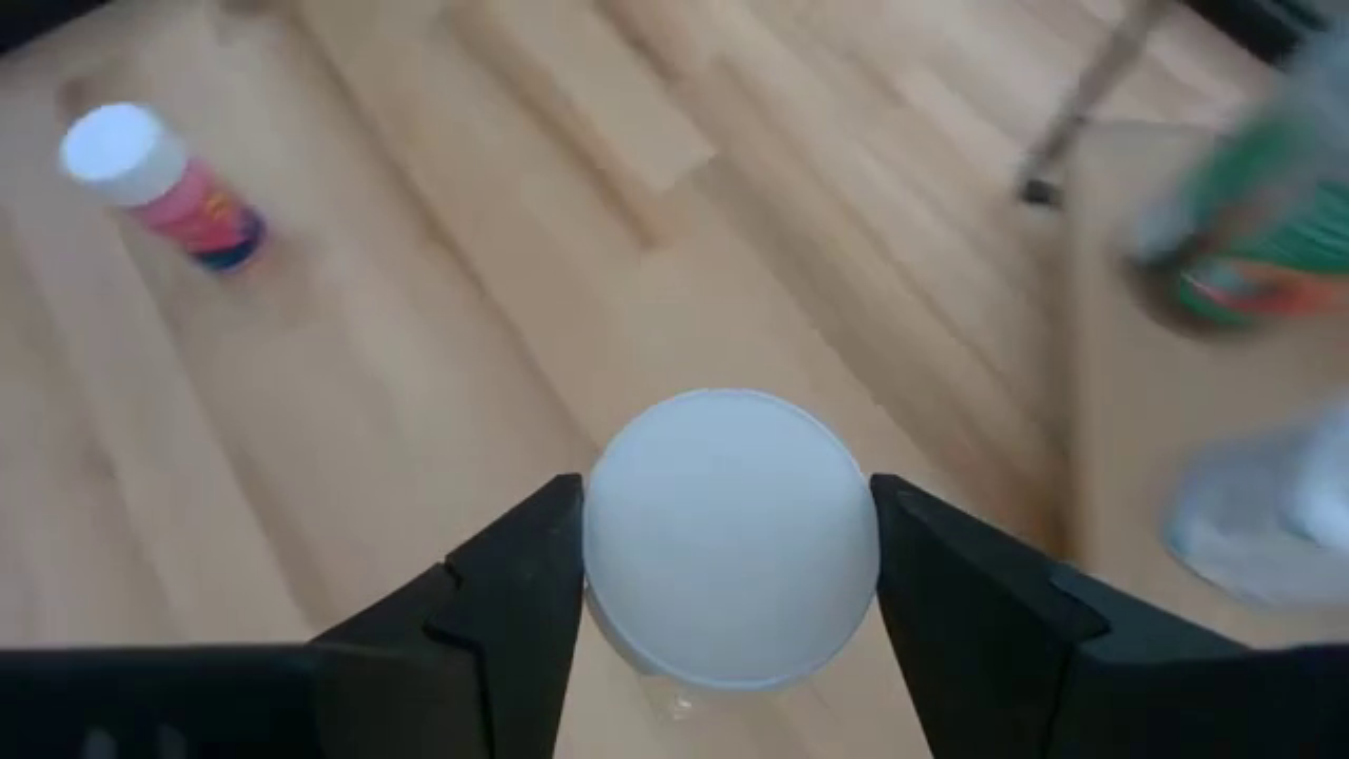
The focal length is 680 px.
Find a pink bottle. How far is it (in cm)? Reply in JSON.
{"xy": [129, 159], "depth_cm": 26.9}
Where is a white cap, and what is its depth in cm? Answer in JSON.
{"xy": [732, 549], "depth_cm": 9.8}
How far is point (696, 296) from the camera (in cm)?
31.9
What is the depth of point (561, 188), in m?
0.34
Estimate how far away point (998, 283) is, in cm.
31.3
